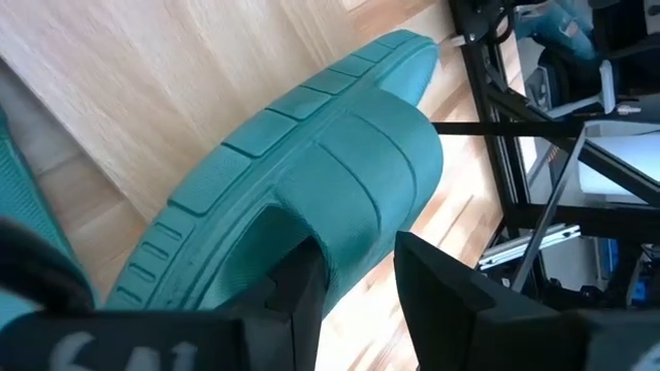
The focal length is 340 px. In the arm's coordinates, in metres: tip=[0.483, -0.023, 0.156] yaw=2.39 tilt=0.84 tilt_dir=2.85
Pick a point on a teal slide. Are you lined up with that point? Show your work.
Teal slide: pixel (310, 175)
Going straight down, the gripper lands at: (362, 246)
Gap right in the image ≈ -0.011 m
Gap up in the image ≈ 0.024 m
Image right, in the arm's axes = (cos(yaw), sin(yaw)) = (cos(2.39), sin(2.39)) = (-0.731, 0.683)
Image up, in the arm's axes = (-sin(yaw), cos(yaw)) = (-0.683, -0.731)
Move = gap right × image right + gap up × image up = -0.011 × (-0.731, 0.683) + 0.024 × (-0.683, -0.731) = (-0.008, -0.025) m
Goal = tip + move = (0.483, -0.023) + (-0.008, -0.025) = (0.475, -0.048) m
Length of the move = √((-0.008)² + (-0.025)²) = 0.026 m
Lined up (within 0.02 m)? 0.026 ≥ 0.02, so no
